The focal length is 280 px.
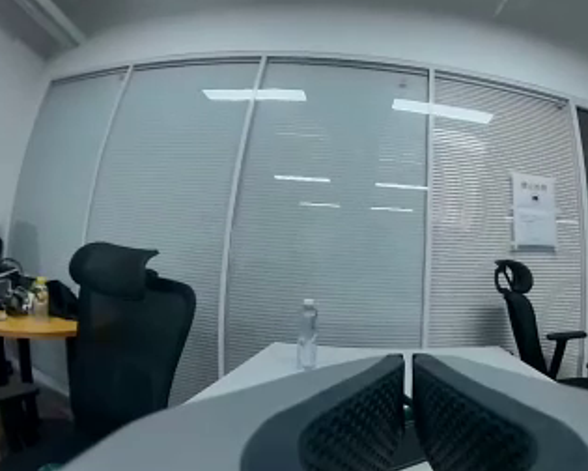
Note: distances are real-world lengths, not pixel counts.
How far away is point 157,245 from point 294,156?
952mm

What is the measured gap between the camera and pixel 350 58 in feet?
5.219

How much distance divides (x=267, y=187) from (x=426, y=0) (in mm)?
1799

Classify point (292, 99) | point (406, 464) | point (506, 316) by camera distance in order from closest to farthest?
point (406, 464) < point (506, 316) < point (292, 99)

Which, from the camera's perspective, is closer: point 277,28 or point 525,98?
point 525,98

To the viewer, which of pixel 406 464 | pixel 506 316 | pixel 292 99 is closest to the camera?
pixel 406 464

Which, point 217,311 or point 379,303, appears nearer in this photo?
point 379,303

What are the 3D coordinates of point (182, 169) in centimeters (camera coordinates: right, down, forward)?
(-68.7, -38.6, 176.1)

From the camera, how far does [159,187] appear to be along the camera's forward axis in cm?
178.0

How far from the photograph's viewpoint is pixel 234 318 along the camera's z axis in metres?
1.579

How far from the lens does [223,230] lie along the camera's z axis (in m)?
1.646

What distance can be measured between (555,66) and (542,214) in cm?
125.8

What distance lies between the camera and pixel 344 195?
4.965 feet

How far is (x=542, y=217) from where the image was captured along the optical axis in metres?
1.211

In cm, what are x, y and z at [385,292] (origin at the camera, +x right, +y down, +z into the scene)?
(45.9, 30.4, 140.2)

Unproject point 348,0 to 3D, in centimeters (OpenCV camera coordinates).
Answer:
(25.7, -170.8, 169.1)

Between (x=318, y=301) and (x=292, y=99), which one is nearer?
(x=318, y=301)

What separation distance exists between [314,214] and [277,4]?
64.05 inches

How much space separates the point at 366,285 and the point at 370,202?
1.452 ft

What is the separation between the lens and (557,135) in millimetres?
1232

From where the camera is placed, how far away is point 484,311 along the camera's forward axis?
4.126 ft

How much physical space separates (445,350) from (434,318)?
1.029 feet

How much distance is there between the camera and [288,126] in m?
1.642
